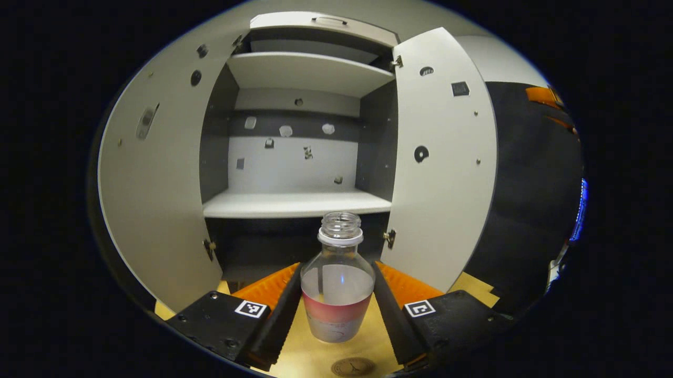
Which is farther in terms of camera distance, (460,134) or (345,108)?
(345,108)

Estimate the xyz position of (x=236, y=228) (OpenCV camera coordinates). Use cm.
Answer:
(-35.7, 15.3, 51.4)

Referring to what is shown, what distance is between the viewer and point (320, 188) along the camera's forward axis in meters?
0.635

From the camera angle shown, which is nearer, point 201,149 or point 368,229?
point 201,149

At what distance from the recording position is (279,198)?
1.508 ft

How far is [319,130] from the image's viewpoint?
57.8cm

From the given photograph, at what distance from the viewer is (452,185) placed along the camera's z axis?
24.8 centimetres

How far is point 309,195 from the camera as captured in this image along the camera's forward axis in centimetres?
50.6

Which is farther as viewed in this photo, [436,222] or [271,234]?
[271,234]

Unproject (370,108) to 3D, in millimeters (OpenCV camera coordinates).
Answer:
(123, -335, 526)

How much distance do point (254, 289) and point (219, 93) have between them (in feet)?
1.599

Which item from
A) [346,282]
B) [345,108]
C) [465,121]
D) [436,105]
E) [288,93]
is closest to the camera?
[346,282]

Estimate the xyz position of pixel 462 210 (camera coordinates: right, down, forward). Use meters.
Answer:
(0.213, 0.038, 0.225)

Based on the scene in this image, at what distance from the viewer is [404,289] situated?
0.090 m

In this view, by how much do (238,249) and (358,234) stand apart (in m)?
0.460

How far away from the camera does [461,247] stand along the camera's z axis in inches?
8.44

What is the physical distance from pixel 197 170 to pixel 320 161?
16.84 inches

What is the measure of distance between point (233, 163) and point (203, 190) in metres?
0.241

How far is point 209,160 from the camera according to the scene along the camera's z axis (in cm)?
33.4

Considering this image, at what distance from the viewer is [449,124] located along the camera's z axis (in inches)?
9.39

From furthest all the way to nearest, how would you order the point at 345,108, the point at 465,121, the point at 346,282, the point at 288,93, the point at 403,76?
the point at 345,108, the point at 288,93, the point at 403,76, the point at 465,121, the point at 346,282

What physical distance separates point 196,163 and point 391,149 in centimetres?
47.7

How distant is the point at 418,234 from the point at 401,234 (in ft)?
0.185
